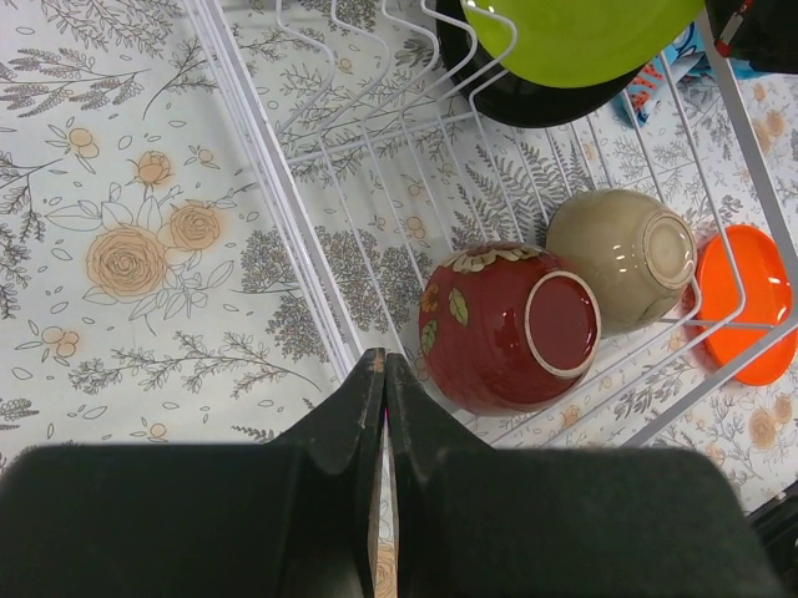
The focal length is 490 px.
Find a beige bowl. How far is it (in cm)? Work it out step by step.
Position in the image: (630, 248)
Endpoints: (588, 192), (666, 311)
Size in pixels = sqrt((666 - 588)^2 + (311 - 192)^2) = 142 px
Physical size ≈ 9.8 cm
Distance = focal length * physical size / size in pixels = 490 * 9.8 / 142 = 33.8 cm
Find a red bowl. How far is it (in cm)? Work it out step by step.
Position in the image: (508, 320)
Endpoints: (419, 328), (600, 328)
Size in pixels = 600 - 419 = 181 px
Physical size ≈ 10.4 cm
Distance = focal length * physical size / size in pixels = 490 * 10.4 / 181 = 28.2 cm
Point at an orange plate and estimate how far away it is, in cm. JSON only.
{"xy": [768, 293], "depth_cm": 48.4}
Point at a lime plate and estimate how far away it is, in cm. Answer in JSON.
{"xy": [575, 42], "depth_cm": 27.7}
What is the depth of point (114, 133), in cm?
26.9
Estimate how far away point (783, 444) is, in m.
0.479
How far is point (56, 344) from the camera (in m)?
0.248
